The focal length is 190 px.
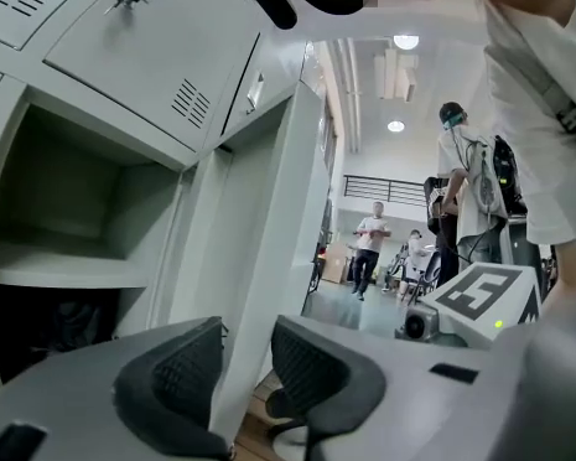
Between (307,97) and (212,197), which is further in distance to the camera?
(212,197)

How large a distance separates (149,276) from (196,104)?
0.31 metres

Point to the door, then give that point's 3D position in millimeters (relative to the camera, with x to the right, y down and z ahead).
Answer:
(270, 221), at (-9, -5, 100)

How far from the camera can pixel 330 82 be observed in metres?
3.73

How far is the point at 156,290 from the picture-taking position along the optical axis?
0.816 feet

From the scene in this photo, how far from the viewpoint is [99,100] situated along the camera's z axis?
113 mm

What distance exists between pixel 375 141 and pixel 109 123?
688.0cm

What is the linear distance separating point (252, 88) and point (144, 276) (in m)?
0.44

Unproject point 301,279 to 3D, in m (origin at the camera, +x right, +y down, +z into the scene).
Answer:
(0.067, 0.228, 0.867)

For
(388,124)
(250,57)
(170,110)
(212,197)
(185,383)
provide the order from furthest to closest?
(388,124)
(250,57)
(170,110)
(212,197)
(185,383)

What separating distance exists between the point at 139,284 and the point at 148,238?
0.285ft

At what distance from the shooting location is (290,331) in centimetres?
9.2

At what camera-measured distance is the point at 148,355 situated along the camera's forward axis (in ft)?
0.17

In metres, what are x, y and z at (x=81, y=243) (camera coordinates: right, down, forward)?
(-0.488, 0.035, 0.277)

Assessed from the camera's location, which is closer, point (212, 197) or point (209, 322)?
point (209, 322)

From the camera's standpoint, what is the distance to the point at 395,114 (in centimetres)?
467.4

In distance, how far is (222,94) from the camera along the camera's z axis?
0.29m

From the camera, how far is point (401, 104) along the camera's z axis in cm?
439.3
